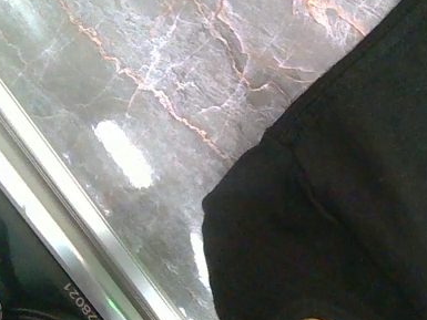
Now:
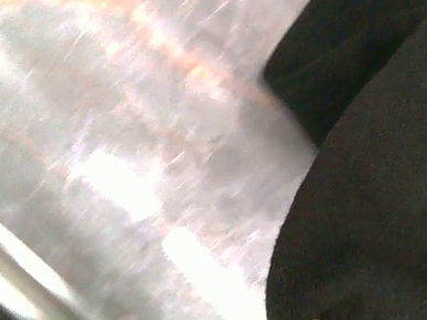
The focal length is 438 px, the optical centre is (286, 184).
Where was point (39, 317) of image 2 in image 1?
[69, 250]
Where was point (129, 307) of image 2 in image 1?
[172, 252]
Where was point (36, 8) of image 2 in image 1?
out of view
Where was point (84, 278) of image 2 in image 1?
[131, 212]
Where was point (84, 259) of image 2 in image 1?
[135, 191]
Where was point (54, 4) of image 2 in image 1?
out of view
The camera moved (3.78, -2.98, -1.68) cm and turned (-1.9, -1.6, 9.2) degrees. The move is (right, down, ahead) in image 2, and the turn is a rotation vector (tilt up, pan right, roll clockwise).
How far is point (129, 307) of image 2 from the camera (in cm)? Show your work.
Same point in image 1: (172, 252)
Lens distortion: small
Corrected for the turn = (172, 252) rotated by (1.9, 1.6, -9.2) degrees = (196, 253)
Parallax in x = 196 - 129 = 67 px
Pixels from centre = 196 - 286 = -90 px
Depth = (focal length * move right - pixels from centre * move ahead) / parallax = (438 * 3.78 - (-90) * (-1.68)) / 67 = (1655.64 - 151.2) / 67 = 1504.44 / 67 = 22.5 cm
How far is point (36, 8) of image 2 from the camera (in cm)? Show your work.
Same point in image 1: out of view, so can't triangulate
Depth by eye ≈ 18.7 cm
